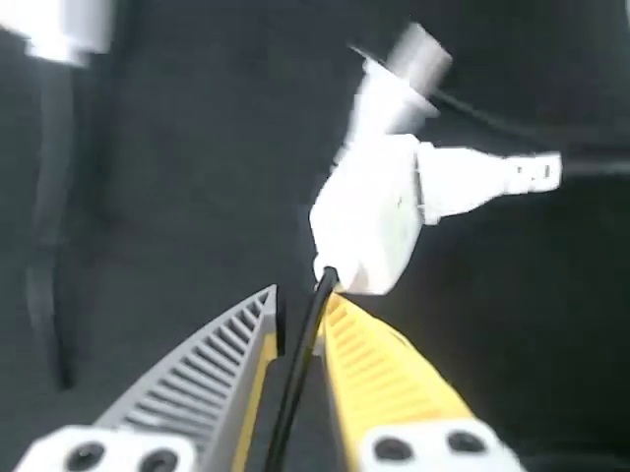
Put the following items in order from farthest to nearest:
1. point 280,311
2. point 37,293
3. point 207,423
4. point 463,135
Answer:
point 37,293 > point 463,135 > point 280,311 > point 207,423

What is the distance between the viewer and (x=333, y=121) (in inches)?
6.45

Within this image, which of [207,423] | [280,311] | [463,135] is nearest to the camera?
[207,423]

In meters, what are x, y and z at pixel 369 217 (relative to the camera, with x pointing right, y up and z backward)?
(0.016, 0.003, -0.108)

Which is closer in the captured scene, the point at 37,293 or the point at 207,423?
the point at 207,423

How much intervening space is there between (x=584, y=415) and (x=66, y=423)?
0.200 meters

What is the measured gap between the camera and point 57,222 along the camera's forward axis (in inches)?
6.99

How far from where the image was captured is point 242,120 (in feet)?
0.548

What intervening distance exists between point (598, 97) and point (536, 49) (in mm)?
27

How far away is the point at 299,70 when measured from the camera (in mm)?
164

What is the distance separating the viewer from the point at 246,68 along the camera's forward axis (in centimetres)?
16.5

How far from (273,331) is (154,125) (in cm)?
9.8

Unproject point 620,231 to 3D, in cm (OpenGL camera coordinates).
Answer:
(11.0, 0.0, -15.6)

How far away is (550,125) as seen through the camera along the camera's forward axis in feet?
0.514

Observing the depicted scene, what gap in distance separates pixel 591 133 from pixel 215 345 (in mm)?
144

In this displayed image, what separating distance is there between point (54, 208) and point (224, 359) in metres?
0.118

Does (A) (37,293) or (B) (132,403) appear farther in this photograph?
(A) (37,293)

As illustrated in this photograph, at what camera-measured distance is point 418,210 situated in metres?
0.130

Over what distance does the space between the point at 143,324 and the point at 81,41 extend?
10.8 centimetres

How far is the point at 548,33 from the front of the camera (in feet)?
0.506

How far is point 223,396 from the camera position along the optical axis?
89 millimetres

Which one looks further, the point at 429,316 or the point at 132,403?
the point at 429,316

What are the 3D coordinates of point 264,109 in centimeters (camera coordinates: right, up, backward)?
(-1.5, 4.5, -16.6)
